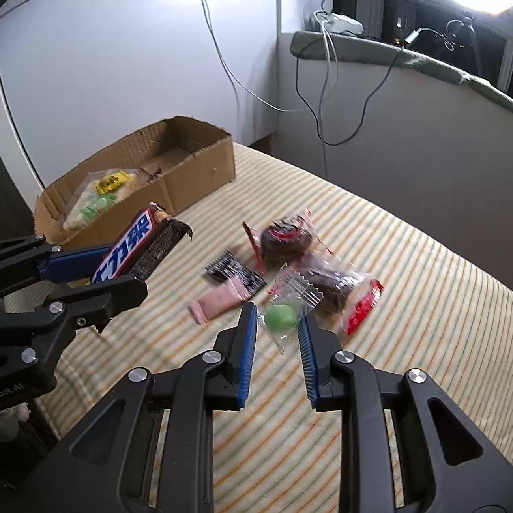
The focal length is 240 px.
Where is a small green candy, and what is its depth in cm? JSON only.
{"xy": [280, 317], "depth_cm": 11.4}
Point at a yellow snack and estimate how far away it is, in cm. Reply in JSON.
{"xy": [111, 182], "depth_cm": 24.3}
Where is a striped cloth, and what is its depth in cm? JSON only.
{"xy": [444, 317], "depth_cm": 18.2}
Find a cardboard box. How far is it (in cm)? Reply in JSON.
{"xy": [164, 143], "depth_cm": 35.3}
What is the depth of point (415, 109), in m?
0.40
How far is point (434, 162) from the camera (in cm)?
45.0
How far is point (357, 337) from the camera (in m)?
0.18
